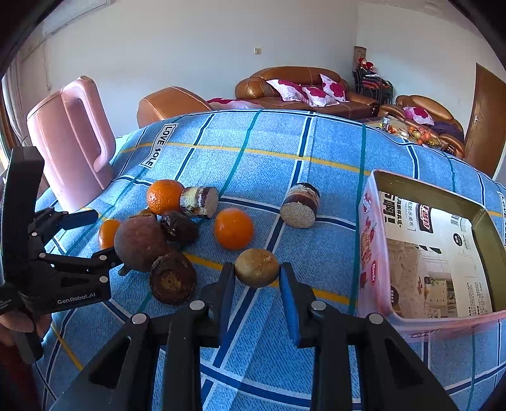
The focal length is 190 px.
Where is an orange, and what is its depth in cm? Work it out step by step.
Location: (234, 229)
Edges: (233, 207), (233, 249)
Apparent size = 249 − 207 = 42 px
Real size ≈ 3.6 cm
Depth = focal length × real size ÷ apparent size = 190 × 3.6 ÷ 42 = 16.3 cm
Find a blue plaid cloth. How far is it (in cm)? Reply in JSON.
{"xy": [252, 154], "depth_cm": 24.6}
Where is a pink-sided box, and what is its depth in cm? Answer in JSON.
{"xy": [375, 296], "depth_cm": 9.4}
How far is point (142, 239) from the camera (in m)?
0.135
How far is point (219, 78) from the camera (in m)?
1.865
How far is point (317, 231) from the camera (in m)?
0.176
